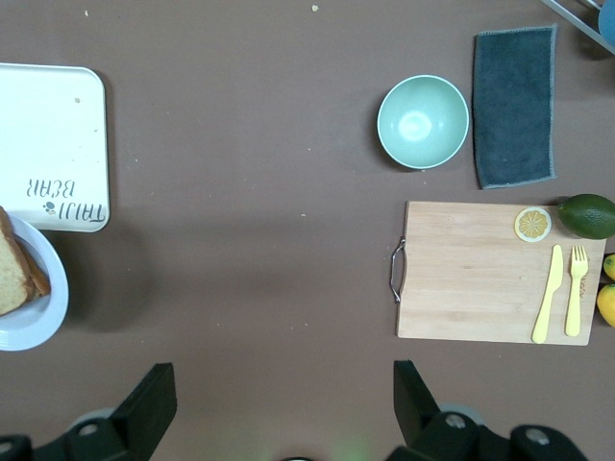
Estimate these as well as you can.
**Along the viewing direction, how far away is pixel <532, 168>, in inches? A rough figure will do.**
23

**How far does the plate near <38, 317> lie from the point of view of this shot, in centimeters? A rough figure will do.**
56

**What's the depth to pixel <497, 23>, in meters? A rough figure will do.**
0.56

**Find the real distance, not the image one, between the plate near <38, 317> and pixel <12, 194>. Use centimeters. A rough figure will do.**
22

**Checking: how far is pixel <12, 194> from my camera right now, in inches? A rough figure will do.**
25

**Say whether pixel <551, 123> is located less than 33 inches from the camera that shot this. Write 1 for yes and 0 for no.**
1

